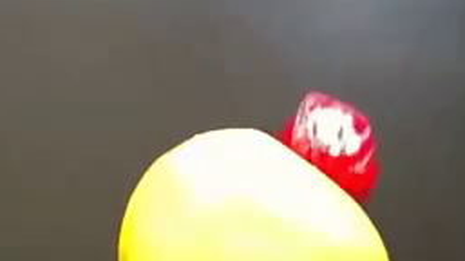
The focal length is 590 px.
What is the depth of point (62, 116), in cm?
16.3
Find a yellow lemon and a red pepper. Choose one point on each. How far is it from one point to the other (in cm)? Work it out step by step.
Yellow lemon: pixel (254, 256), depth ≈ 8.4 cm
Red pepper: pixel (326, 133), depth ≈ 14.8 cm
Offset in the image plane ≈ 3.5 cm
Depth offset = 14.8 − 8.4 = 6.4 cm
Straight-line distance = √(offset in the image plane² + depth offset²) = √(3.5² + 6.4²) = 7.3 cm
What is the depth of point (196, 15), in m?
0.18
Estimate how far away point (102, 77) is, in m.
0.17
